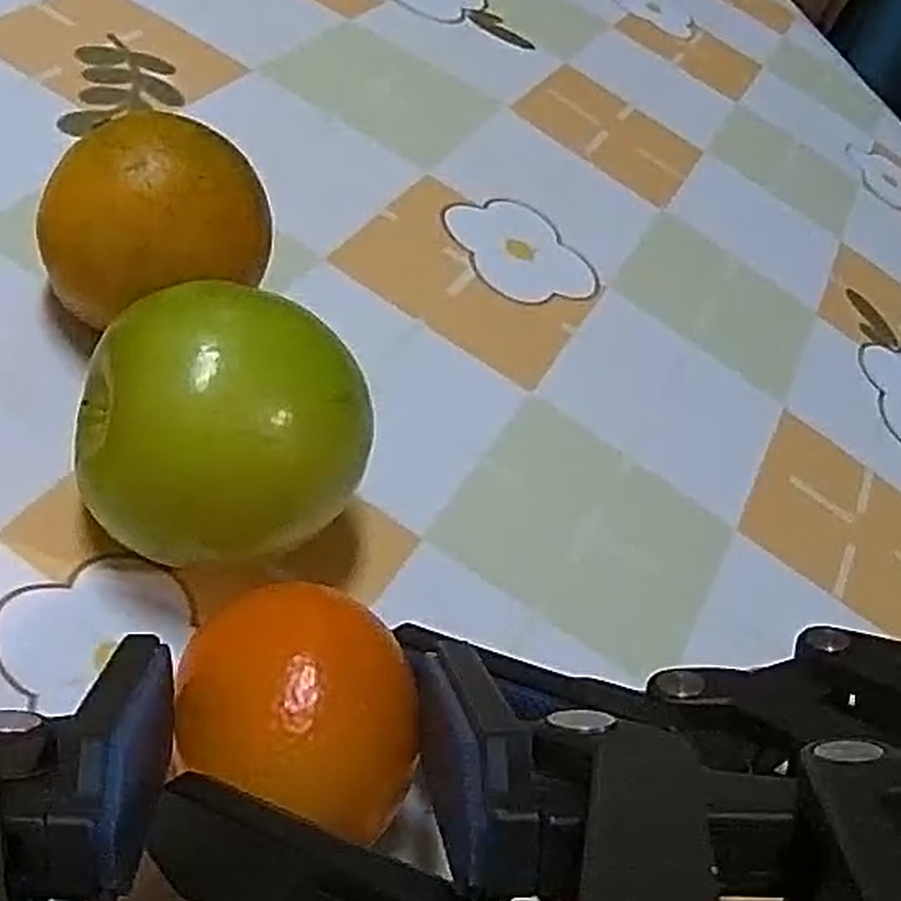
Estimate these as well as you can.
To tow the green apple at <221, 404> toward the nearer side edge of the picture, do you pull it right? no
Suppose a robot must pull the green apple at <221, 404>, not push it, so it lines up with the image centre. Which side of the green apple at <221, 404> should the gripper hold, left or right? right
